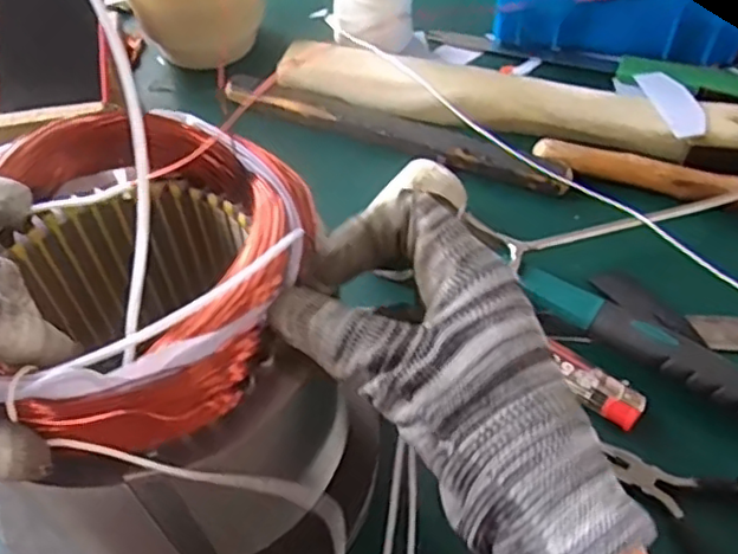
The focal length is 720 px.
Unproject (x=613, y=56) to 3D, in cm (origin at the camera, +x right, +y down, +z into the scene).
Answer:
(19.3, -17.4, 57.8)

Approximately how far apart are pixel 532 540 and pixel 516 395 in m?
0.04

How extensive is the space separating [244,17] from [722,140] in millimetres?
359

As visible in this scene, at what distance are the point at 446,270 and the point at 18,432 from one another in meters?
0.14

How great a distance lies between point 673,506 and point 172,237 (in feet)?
0.88

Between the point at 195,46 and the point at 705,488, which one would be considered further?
the point at 195,46

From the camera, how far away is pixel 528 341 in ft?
0.75

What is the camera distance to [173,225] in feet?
1.03

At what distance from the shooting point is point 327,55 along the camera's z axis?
21.74 inches

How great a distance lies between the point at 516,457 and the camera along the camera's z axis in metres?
0.21

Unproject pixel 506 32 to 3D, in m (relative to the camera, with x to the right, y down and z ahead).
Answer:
(0.110, -0.196, 0.586)

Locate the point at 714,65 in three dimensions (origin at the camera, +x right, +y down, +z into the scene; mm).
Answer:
(266, -162, 566)

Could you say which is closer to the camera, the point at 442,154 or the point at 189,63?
the point at 442,154

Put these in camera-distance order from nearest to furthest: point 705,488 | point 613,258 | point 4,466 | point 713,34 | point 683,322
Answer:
point 4,466 < point 705,488 < point 683,322 < point 613,258 < point 713,34

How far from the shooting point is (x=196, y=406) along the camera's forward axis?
228 millimetres

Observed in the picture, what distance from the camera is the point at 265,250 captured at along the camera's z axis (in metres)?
0.24

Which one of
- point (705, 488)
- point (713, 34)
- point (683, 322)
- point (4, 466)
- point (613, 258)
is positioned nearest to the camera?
point (4, 466)

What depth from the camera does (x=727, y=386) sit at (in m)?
0.38

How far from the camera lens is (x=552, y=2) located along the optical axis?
1.839 feet

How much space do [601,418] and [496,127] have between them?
22.9 centimetres

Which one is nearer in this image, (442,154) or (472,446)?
(472,446)

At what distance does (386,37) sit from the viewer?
57.9cm

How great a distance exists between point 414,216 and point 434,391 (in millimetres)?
66
